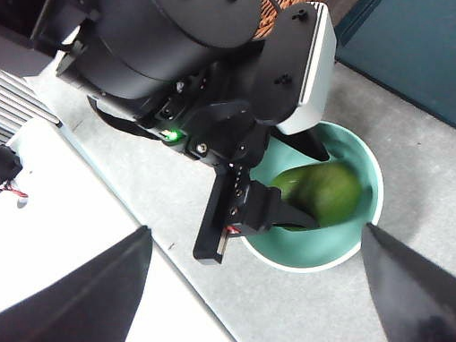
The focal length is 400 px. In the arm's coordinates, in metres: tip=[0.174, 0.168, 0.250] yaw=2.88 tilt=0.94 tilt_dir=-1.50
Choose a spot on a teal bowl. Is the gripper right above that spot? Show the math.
Teal bowl: pixel (312, 251)
Where the gripper would land: (375, 313)
Offset right in the picture: about -0.040 m
Offset up in the picture: about 0.045 m
Picture right, in the arm's axes = (cos(yaw), sin(yaw)) = (cos(2.88), sin(2.88)) = (-0.966, 0.259)
Picture up, in the arm's axes = (-sin(yaw), cos(yaw)) = (-0.259, -0.966)
Move = offset right * picture right + offset up * picture up = -0.040 * (-0.966, 0.259) + 0.045 * (-0.259, -0.966) = (0.027, -0.054) m
Goal = tip + move = (0.174, 0.168) + (0.027, -0.054) = (0.201, 0.114) m
Distance to move = sqrt(0.027^2 + (-0.054)^2) = 0.060 m
Lined up (within 0.02 m)? 0.060 >= 0.02, so no
